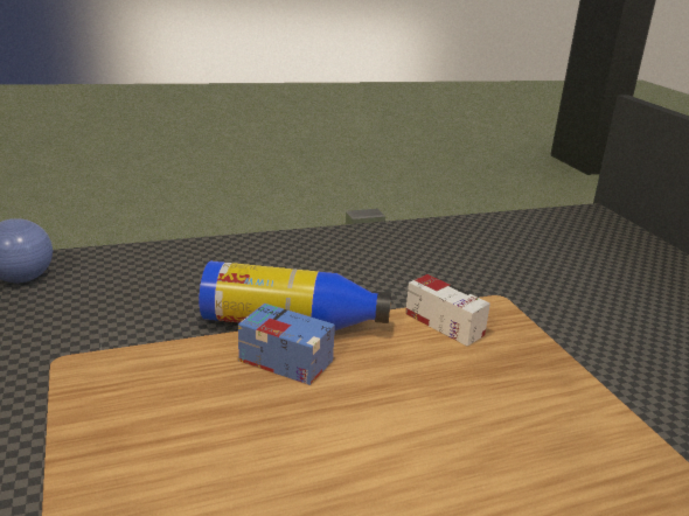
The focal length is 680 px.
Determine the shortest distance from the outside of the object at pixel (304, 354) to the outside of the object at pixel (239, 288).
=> roughly 0.4 cm
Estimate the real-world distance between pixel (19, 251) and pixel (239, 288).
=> roughly 23.5 cm
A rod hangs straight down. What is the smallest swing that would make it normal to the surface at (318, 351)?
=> roughly 90 deg
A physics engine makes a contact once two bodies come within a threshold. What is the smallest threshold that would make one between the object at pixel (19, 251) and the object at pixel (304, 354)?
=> roughly 25.1 cm
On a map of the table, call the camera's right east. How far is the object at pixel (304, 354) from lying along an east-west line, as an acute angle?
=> roughly 26 deg
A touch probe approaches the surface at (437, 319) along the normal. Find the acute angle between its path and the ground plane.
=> roughly 0 deg
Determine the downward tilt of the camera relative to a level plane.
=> roughly 26 deg
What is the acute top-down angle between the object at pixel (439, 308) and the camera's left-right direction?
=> roughly 46 deg
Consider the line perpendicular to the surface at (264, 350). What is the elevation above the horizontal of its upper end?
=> roughly 0 deg
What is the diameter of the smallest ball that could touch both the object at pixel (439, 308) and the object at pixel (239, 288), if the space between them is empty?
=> roughly 3.0 cm
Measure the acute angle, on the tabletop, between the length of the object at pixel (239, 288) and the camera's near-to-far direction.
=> roughly 85 deg
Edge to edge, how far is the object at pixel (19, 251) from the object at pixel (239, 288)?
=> roughly 18.0 cm
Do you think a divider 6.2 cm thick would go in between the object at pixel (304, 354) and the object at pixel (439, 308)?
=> yep
